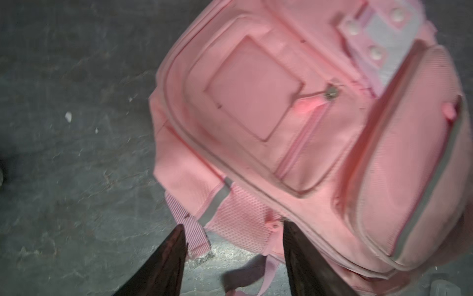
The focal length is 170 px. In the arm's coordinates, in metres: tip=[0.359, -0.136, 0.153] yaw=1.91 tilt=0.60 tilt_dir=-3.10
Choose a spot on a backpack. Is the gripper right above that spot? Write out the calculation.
Backpack: at (308, 103)
Where the gripper would land: (221, 202)
Error right in the picture ≈ 0.085 m
Error up in the picture ≈ 0.095 m
Picture right, in the arm's axes = (cos(yaw), sin(yaw)) = (cos(1.91), sin(1.91)) = (-0.333, 0.943)
Picture up, in the arm's axes = (-sin(yaw), cos(yaw)) = (-0.943, -0.333)
Move = error right × picture right + error up × picture up = 0.085 × (-0.333, 0.943) + 0.095 × (-0.943, -0.333) = (-0.118, 0.049) m
Target = tip + move = (0.359, -0.136) + (-0.118, 0.049) = (0.241, -0.087) m
Length of the move = √((-0.118)² + 0.049²) = 0.128 m
Lined up (within 0.02 m)? 0.128 ≥ 0.02, so no
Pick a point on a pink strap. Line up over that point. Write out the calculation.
Pink strap: at (196, 237)
Where the gripper would land: (221, 202)
Error right in the picture ≈ -0.027 m
Error up in the picture ≈ -0.055 m
Picture right, in the arm's axes = (cos(yaw), sin(yaw)) = (cos(1.91), sin(1.91)) = (-0.333, 0.943)
Picture up, in the arm's axes = (-sin(yaw), cos(yaw)) = (-0.943, -0.333)
Move = error right × picture right + error up × picture up = -0.027 × (-0.333, 0.943) + (-0.055) × (-0.943, -0.333) = (0.061, -0.007) m
Target = tip + move = (0.359, -0.136) + (0.061, -0.007) = (0.420, -0.143) m
Length of the move = √(0.061² + (-0.007)²) = 0.061 m
Lined up to begin with (within 0.02 m)? 0.061 ≥ 0.02, so no
